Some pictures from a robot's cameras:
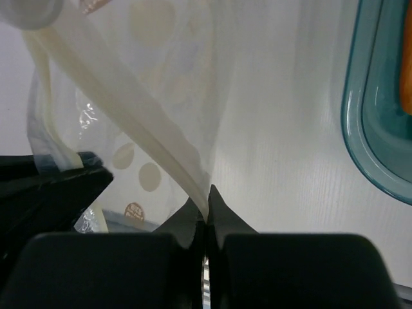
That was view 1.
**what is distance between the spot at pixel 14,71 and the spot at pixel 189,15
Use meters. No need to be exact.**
It comes to 0.35 m.

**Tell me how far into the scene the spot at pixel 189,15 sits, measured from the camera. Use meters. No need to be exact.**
0.30 m from the camera.

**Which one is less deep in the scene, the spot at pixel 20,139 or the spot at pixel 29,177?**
The spot at pixel 29,177 is in front.

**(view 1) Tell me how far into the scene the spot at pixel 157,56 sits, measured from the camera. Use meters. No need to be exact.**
The spot at pixel 157,56 sits about 0.32 m away.

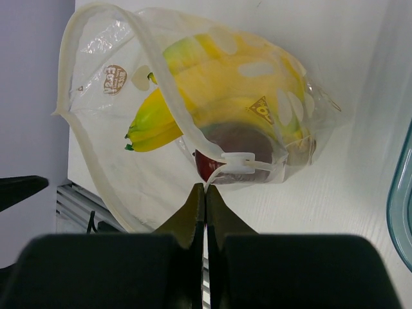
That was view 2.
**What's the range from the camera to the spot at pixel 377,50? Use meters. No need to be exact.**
Approximately 0.27 m.

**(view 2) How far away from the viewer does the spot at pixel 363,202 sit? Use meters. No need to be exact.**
That's 0.29 m.

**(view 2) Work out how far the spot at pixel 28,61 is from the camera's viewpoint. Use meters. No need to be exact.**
Close to 0.57 m.

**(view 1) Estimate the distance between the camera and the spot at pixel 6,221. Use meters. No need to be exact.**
The depth is 0.13 m.

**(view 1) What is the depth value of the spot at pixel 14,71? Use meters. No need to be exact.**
About 0.44 m from the camera.

